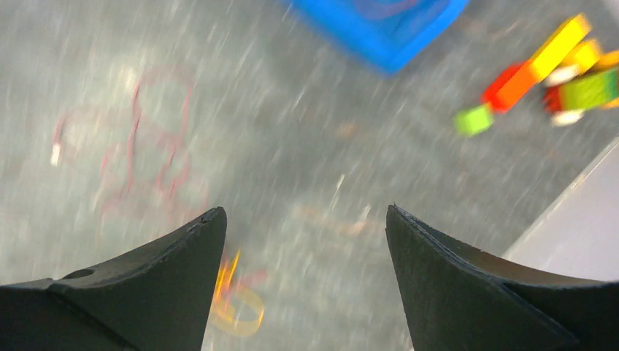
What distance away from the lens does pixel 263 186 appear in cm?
34.5

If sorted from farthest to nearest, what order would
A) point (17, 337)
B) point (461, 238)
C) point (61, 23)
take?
point (461, 238)
point (61, 23)
point (17, 337)

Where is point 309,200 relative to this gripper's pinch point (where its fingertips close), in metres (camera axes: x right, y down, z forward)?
(0.003, 0.010, 0.206)

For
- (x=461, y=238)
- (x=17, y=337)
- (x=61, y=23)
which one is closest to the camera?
(x=17, y=337)

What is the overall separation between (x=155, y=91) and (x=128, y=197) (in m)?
0.112

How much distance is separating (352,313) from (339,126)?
228mm

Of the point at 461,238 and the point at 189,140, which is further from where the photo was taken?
the point at 461,238

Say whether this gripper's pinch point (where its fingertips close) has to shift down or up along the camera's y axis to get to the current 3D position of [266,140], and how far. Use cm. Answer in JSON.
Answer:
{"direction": "up", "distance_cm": 5.5}

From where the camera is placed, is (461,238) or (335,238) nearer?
(335,238)

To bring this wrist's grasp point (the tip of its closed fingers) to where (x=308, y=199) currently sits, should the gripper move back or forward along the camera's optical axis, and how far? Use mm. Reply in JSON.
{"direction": "forward", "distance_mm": 206}

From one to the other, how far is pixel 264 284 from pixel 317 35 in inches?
11.05

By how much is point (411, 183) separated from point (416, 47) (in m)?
0.160

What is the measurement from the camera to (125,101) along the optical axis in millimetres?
310

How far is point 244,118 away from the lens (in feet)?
1.082

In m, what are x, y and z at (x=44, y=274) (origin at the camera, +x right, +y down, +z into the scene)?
(-0.273, 0.102, 0.324)

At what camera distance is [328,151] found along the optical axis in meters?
0.350

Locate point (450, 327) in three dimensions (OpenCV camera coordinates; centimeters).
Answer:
(3.8, 4.0, 8.3)

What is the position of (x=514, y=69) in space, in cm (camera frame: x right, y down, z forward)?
(23.4, -12.1, 35.4)

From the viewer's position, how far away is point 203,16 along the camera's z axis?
308 millimetres

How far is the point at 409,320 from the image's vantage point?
0.117 meters

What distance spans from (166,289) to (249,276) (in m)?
0.286

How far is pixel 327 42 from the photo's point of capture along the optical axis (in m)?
0.330

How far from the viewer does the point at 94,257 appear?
0.329 metres

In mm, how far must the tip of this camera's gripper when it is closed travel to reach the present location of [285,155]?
199

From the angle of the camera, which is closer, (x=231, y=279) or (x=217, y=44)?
(x=217, y=44)

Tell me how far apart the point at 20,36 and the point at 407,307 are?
38.8cm

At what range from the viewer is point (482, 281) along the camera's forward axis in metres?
0.067
